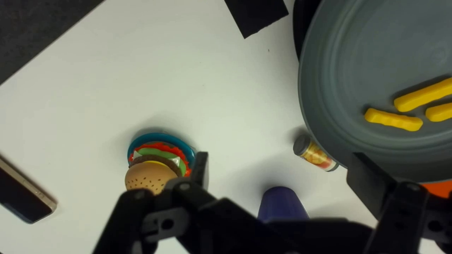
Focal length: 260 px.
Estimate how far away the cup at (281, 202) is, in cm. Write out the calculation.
Actual size ≈ 5.3 cm
Edge pixels: (260, 204), (301, 202)
Size in the image = √((301 − 260)² + (204 − 202)²) = 41 px
Depth = focal length × actual size / size in the image = 260 × 5.3 / 41 = 33.6 cm
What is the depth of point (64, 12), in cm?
107.6
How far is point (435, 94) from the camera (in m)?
0.233
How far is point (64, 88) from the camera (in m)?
0.315
